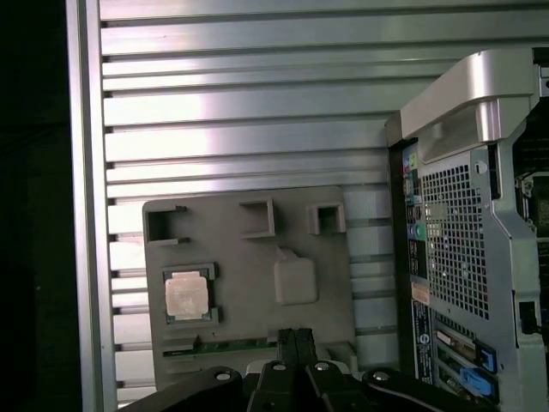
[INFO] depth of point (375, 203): 377mm
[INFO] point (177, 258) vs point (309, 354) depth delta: 232mm
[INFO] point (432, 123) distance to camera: 270mm
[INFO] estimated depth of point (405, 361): 361mm
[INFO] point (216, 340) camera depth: 363mm
